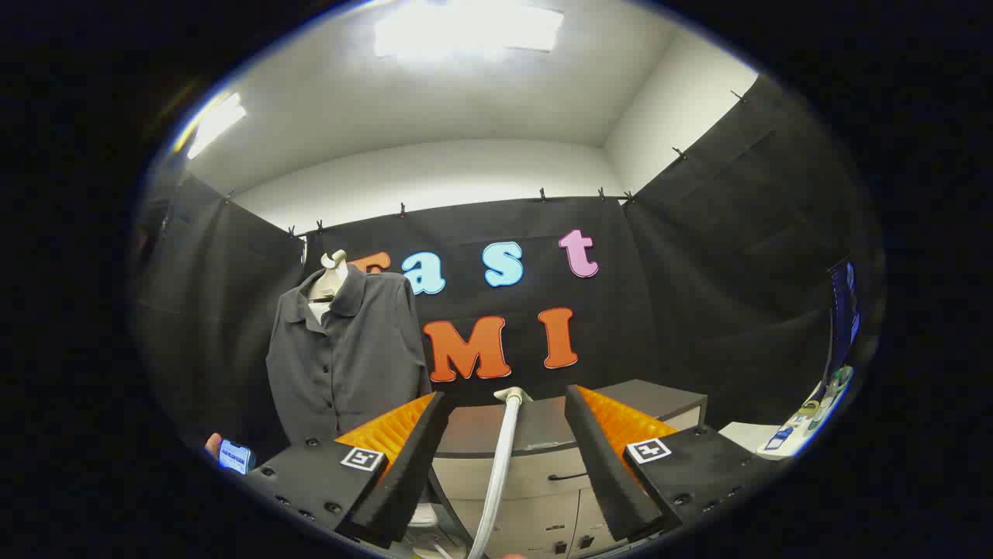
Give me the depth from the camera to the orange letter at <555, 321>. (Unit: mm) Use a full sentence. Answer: The camera depth at the orange letter at <555, 321> is 1215 millimetres.
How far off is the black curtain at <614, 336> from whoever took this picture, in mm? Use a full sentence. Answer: The estimated depth of the black curtain at <614, 336> from the camera is 1207 millimetres.
